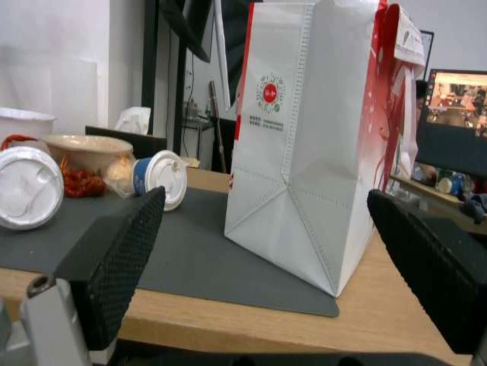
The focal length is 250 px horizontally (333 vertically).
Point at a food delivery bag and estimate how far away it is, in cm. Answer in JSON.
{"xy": [304, 168], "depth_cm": 32.2}
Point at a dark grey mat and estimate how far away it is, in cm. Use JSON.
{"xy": [203, 260], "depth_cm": 33.8}
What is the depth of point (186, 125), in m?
1.698
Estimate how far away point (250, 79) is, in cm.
36.0
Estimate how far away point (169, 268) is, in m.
0.310
